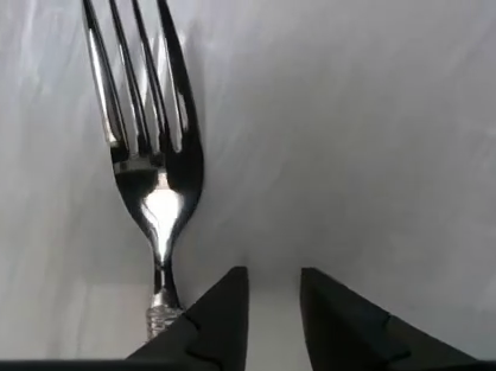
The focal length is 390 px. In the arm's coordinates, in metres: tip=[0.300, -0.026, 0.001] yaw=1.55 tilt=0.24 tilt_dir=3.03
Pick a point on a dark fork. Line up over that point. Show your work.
Dark fork: pixel (158, 171)
Going straight down, the gripper lands at: (268, 273)
Error right in the picture ≈ -0.033 m
Error up in the picture ≈ 0.031 m
Picture right, in the arm's axes = (cos(yaw), sin(yaw)) = (cos(1.55), sin(1.55)) = (0.021, 1.000)
Picture up, in the arm's axes = (-sin(yaw), cos(yaw)) = (-1.000, 0.021)
Move = error right × picture right + error up × picture up = -0.033 × (0.021, 1.000) + 0.031 × (-1.000, 0.021) = (-0.032, -0.032) m
Goal = tip + move = (0.300, -0.026) + (-0.032, -0.032) = (0.268, -0.058) m
Length of the move = √((-0.032)² + (-0.032)²) = 0.045 m
Lined up before the move (within 0.02 m)? 0.045 ≥ 0.02, so no
